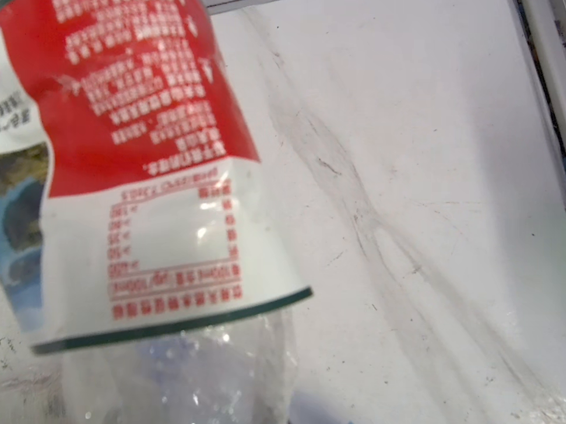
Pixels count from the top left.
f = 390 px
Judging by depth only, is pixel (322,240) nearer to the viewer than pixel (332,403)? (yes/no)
no
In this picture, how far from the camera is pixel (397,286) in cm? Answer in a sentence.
The depth of pixel (397,286) is 26.6 cm.
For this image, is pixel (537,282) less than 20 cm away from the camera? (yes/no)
no
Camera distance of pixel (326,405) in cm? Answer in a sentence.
In this image, the depth of pixel (326,405) is roughly 24.4 cm.
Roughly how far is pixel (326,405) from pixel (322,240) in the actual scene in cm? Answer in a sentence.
The straight-line distance between pixel (326,405) and pixel (322,240) is 9.6 cm.
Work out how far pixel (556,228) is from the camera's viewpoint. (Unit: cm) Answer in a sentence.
Along the camera's viewing axis, pixel (556,228) is 27.0 cm out.
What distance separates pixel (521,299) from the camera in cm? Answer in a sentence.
The estimated depth of pixel (521,299) from the camera is 25.7 cm.
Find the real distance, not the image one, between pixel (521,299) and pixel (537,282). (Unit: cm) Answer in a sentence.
The direct distance between pixel (521,299) and pixel (537,282) works out to 1.3 cm.
